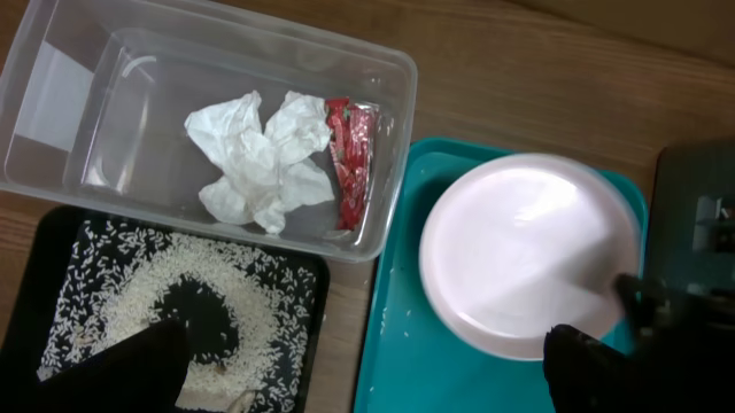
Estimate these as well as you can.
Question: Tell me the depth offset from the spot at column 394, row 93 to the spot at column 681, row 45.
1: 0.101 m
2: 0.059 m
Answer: 1

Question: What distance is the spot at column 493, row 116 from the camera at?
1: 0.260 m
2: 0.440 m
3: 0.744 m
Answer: 2

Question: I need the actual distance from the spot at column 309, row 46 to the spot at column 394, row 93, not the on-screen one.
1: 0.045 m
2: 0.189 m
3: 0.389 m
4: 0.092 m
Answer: 4

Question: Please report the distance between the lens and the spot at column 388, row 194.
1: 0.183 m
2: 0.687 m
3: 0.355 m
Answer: 3

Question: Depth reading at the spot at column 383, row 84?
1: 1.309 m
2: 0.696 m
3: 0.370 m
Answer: 3

